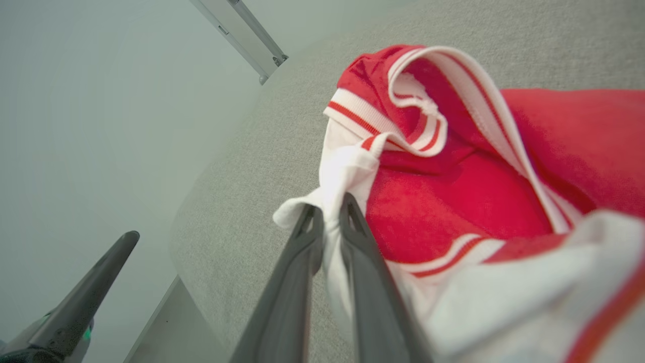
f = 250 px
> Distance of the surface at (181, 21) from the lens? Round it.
It's roughly 80 centimetres from the lens.
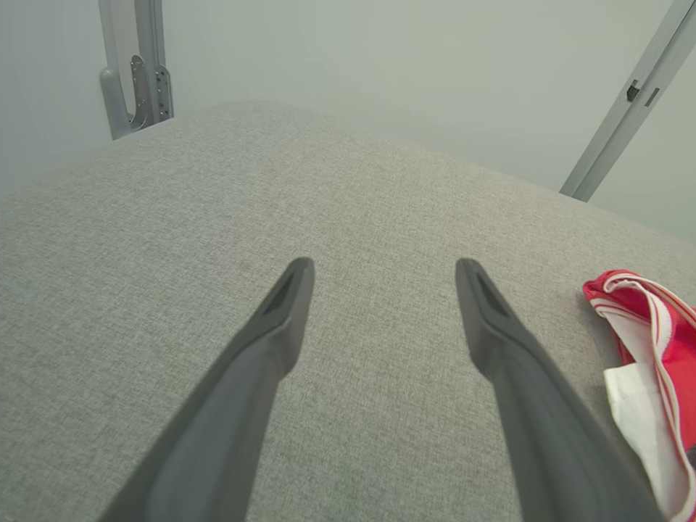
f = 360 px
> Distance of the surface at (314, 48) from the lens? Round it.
It's roughly 73 centimetres from the lens.
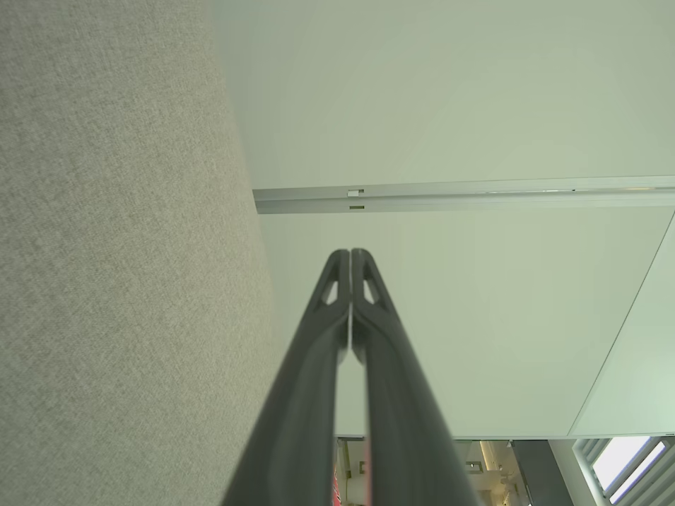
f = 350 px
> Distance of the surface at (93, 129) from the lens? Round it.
It's roughly 17 centimetres from the lens.
